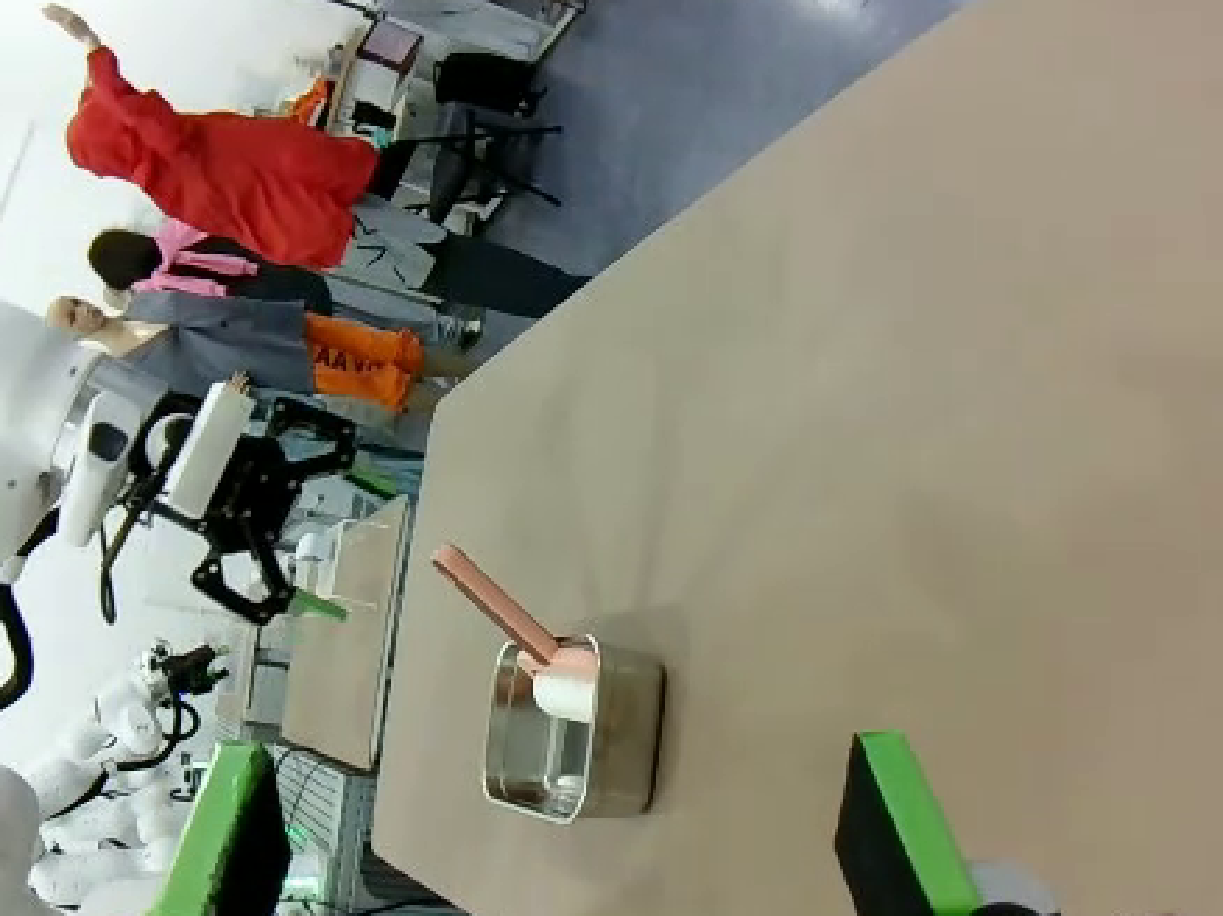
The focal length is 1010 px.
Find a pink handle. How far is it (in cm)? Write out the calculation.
Position in the image: (453, 565)
Opposite edges: (440, 551), (550, 654)
Size in the image = √((550 - 440)² + (654 - 551)²) = 151 px
Physical size ≈ 10.2 cm
Depth = focal length · physical size / size in the image = 1010 · 10.2 / 151 = 68.2 cm
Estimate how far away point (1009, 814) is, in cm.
38.8
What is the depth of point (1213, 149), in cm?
34.9
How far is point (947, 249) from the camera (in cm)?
49.7
